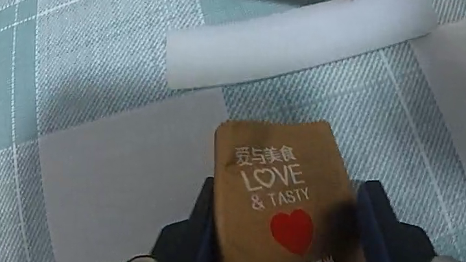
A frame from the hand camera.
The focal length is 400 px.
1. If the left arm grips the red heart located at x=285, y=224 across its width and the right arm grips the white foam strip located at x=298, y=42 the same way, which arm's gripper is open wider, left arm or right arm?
right arm
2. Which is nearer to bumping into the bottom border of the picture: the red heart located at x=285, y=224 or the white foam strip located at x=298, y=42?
the red heart
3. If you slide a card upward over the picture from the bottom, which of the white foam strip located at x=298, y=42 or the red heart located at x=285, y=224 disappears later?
the white foam strip
